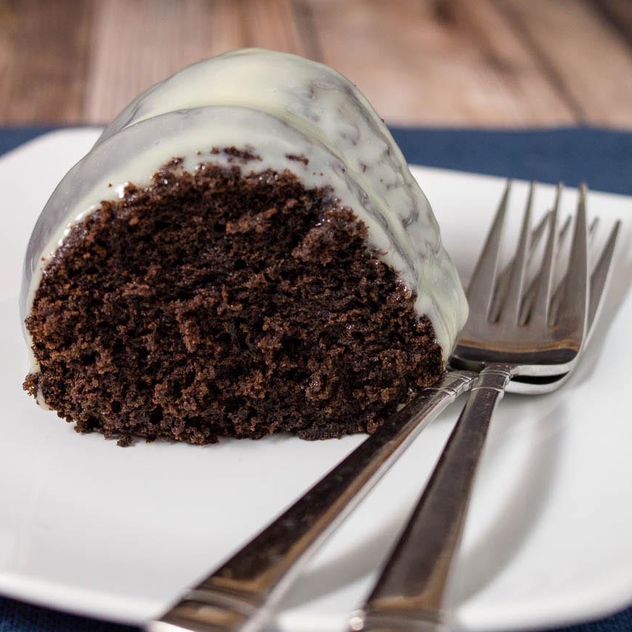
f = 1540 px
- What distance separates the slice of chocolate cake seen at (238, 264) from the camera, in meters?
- 0.275 meters
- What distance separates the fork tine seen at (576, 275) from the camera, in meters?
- 0.312 meters
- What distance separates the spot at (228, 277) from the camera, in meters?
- 0.276 meters
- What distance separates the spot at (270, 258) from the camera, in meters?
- 0.274 meters
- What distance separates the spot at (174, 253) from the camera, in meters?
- 0.273 meters
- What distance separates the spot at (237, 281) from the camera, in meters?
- 0.276 meters
